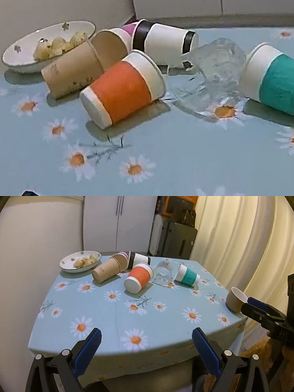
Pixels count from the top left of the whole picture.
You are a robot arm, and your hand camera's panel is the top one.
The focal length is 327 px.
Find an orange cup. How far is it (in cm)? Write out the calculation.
Position in the image: (122, 95)
Endpoints: (88, 114), (157, 67)
Size in pixels = √((157 − 88)² + (114 − 67)²) = 83 px
True size ≈ 10.2 cm
Depth = focal length × true size / size in pixels = 327 × 10.2 / 83 = 40.2 cm
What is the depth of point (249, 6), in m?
1.665
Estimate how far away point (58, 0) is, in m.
1.194
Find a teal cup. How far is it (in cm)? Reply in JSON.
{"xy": [286, 82], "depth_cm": 34.4}
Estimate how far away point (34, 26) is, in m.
1.079
